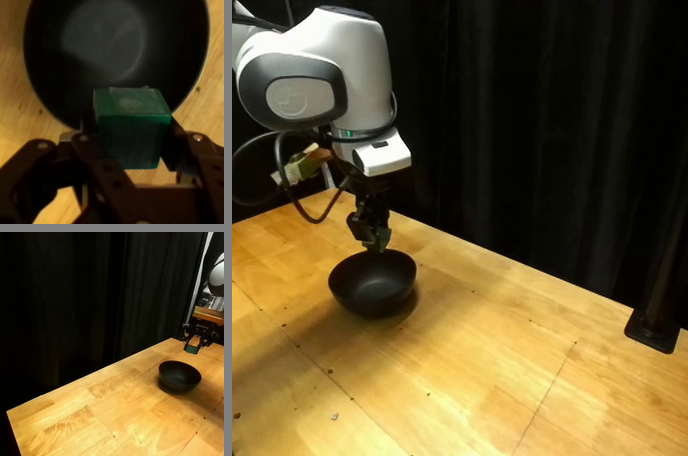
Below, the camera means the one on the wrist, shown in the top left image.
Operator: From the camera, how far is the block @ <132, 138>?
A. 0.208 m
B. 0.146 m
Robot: B.
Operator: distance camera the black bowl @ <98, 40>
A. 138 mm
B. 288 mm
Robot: B.
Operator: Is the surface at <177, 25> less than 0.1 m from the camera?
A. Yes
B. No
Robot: B.
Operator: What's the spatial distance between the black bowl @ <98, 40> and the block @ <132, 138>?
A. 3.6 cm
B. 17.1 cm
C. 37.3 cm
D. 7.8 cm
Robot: B.
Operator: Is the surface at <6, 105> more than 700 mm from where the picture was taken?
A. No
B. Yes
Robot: A.
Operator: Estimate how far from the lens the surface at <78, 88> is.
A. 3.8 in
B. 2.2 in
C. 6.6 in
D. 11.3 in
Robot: D.
